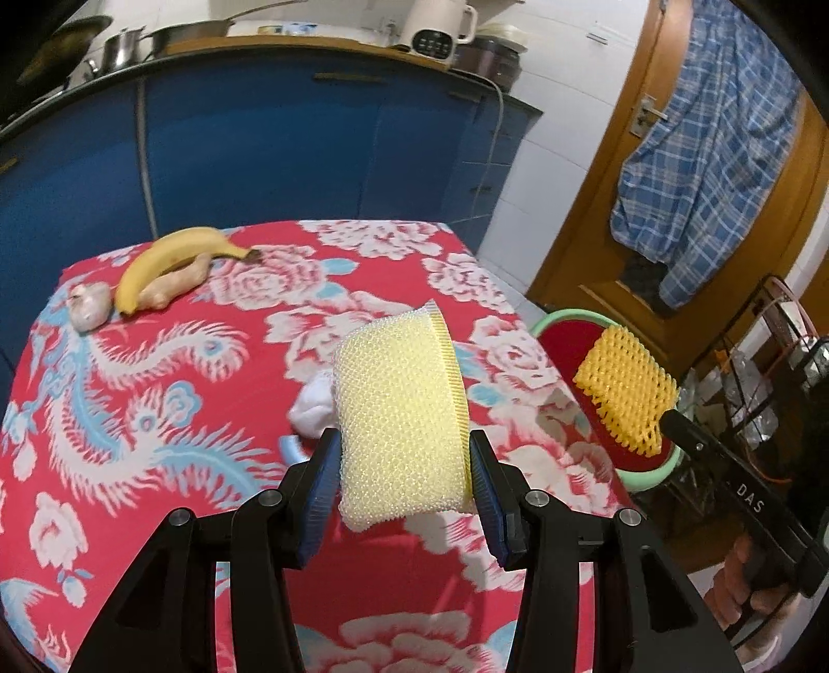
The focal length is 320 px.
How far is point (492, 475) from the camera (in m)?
0.086
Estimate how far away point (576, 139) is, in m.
0.866
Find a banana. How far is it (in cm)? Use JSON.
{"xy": [174, 251], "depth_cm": 25.1}
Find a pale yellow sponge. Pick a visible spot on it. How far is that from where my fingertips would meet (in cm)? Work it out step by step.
Where the fingertips would meet: pixel (406, 437), depth: about 13.1 cm
Pale yellow sponge: pixel (401, 396), depth: about 12.1 cm
Forward = object depth - fingertip depth = 12.1 - 13.1 = -1.0 cm
Right of the fingertips: about -0.2 cm
Down from the fingertips: about -1.9 cm
Total distance = sqrt(forward^2 + right^2 + down^2) = sqrt((-1.0)^2 + (-0.2)^2 + (-1.9)^2) = 2.2 cm
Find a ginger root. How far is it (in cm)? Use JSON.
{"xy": [174, 283], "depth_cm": 23.3}
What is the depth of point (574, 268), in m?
1.129
